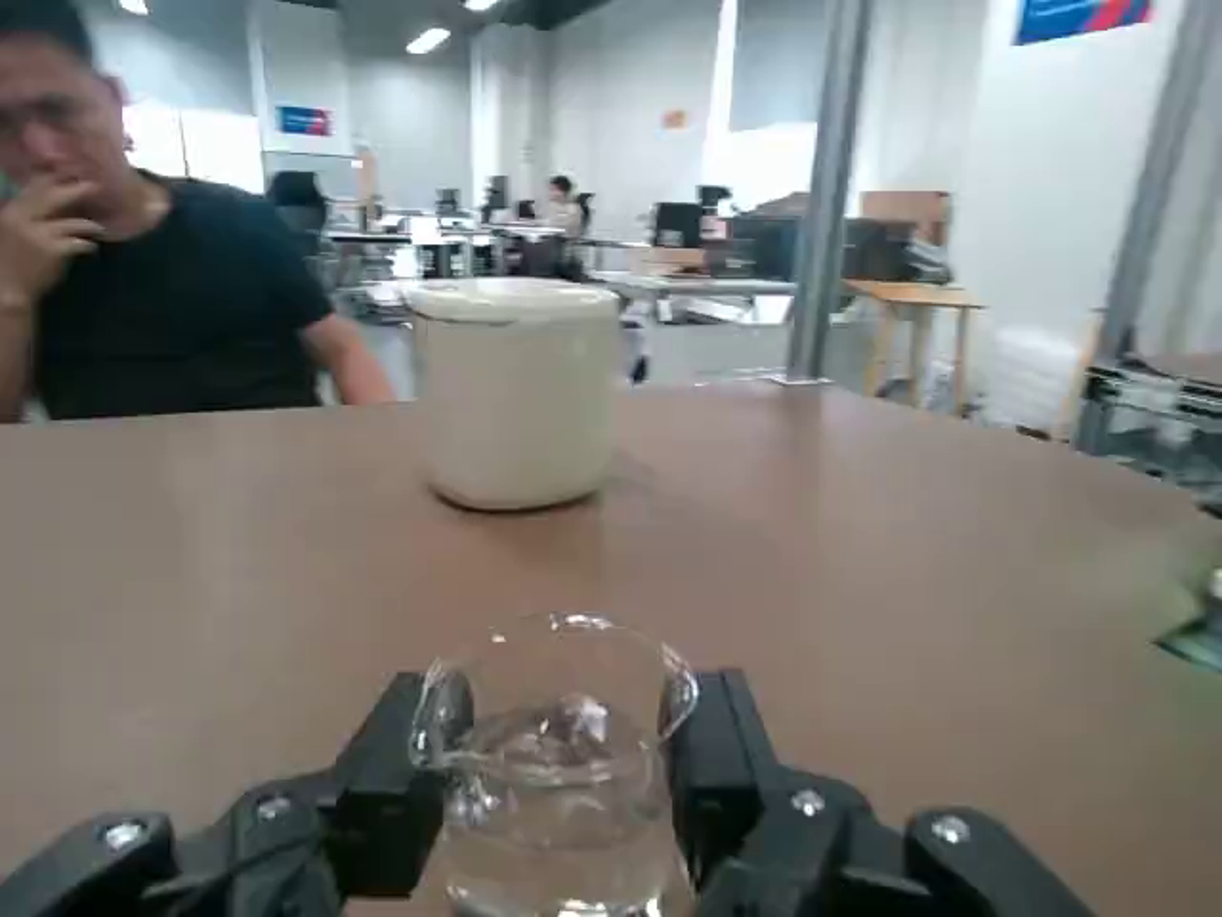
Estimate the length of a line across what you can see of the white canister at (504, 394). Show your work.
Actual span ≈ 12.6 cm
Edge pixels: (419, 394), (613, 394)
Span in pixels = 613 - 419 = 194 px
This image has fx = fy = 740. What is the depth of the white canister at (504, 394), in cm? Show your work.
Depth = focal length · actual span / span in pixels = 740 · 12.6 / 194 = 48.1 cm
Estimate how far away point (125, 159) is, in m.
0.98
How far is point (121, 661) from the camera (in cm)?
30.8
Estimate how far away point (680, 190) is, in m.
5.74
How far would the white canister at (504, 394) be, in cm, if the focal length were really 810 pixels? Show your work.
Depth = focal length · actual span / span in pixels = 810 · 12.6 / 194 = 52.6 cm
